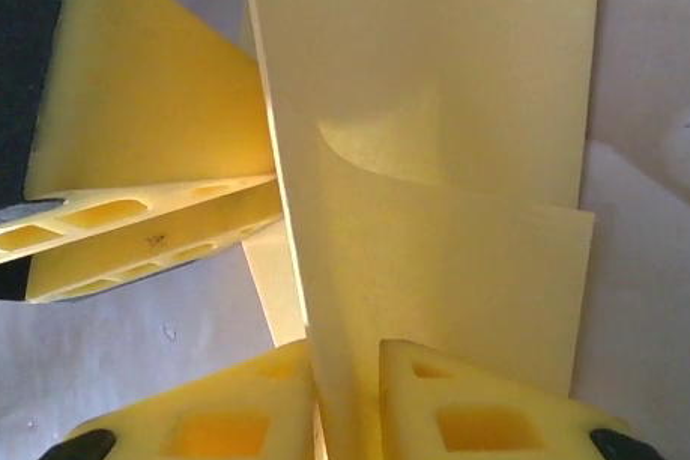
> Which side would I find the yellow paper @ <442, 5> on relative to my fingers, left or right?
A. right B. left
A
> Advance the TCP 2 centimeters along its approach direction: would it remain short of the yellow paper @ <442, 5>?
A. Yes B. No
A
